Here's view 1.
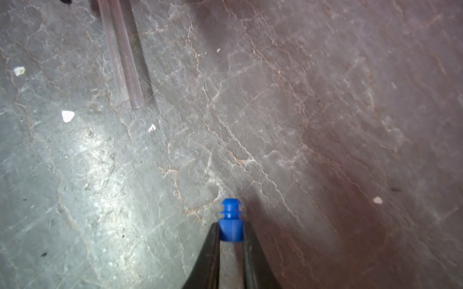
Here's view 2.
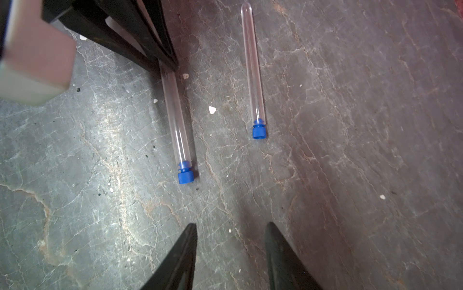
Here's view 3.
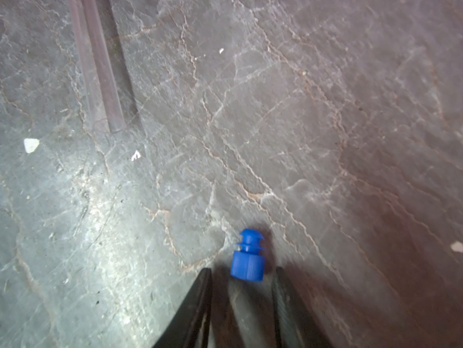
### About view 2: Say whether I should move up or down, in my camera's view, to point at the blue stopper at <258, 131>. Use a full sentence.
In the wrist camera image, pointing straight at the blue stopper at <258, 131> requires the gripper to move up.

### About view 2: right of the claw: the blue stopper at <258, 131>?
yes

